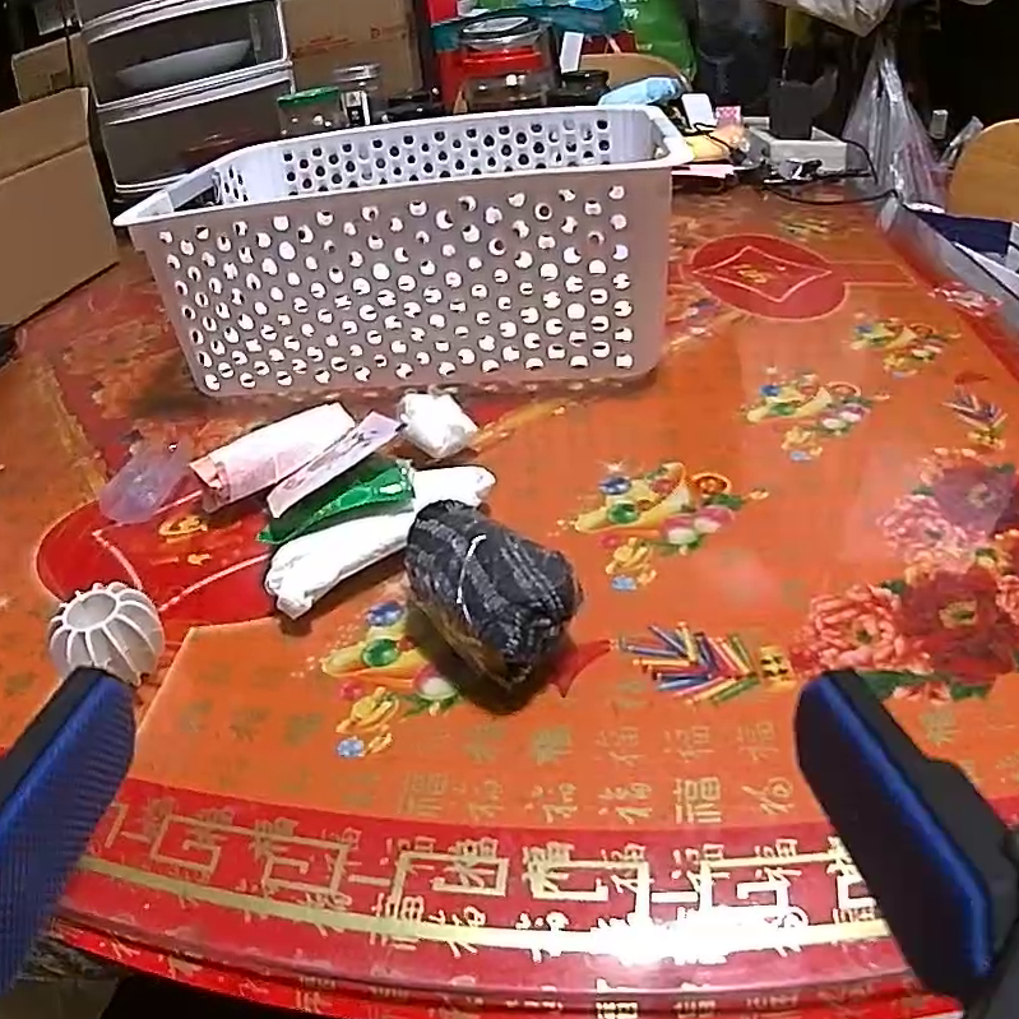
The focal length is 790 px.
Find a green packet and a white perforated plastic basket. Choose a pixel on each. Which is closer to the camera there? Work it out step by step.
Green packet: at (378, 486), depth ≈ 30.1 cm
White perforated plastic basket: at (455, 250), depth ≈ 35.5 cm
Depths: 30.1 < 35.5
Answer: green packet
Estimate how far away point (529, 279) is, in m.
0.36
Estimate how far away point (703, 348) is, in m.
0.43
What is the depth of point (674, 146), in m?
0.35
